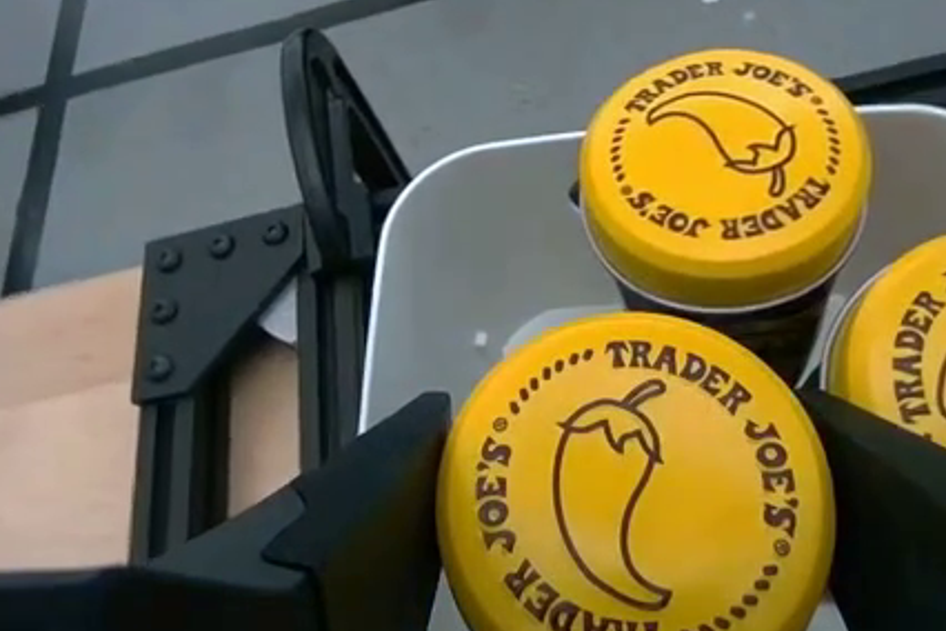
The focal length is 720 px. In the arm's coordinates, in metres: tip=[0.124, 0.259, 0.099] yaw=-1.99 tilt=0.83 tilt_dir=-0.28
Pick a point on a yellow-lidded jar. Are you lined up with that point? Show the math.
Yellow-lidded jar: at (633, 489)
Spot straight below the gripper: (614, 433)
Gap right in the picture ≈ 0.003 m
Gap up in the picture ≈ -0.014 m
Picture right, in the arm's axes = (cos(yaw), sin(yaw)) = (cos(-1.99), sin(-1.99)) = (-0.407, -0.913)
Picture up, in the arm's axes = (-sin(yaw), cos(yaw)) = (0.913, -0.407)
Move = gap right × picture right + gap up × picture up = 0.003 × (-0.407, -0.913) + (-0.014) × (0.913, -0.407) = (-0.014, 0.003) m
New position = tip + move = (0.124, 0.259) + (-0.014, 0.003) = (0.110, 0.262) m
Distance to move = √((-0.014)² + 0.003²) = 0.014 m
Lined up (within 0.02 m)? 0.014 < 0.02, so yes
